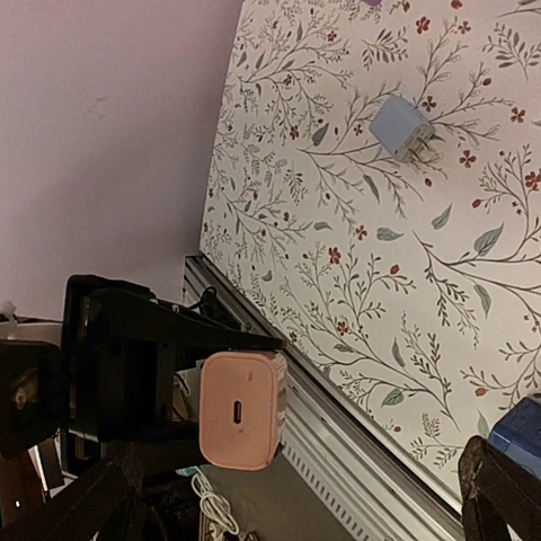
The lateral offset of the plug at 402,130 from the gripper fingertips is 8.7 cm to the right.
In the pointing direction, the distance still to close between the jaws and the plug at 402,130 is 24.7 cm.
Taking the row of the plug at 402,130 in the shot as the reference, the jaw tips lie below it.
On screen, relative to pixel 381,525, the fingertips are higher.
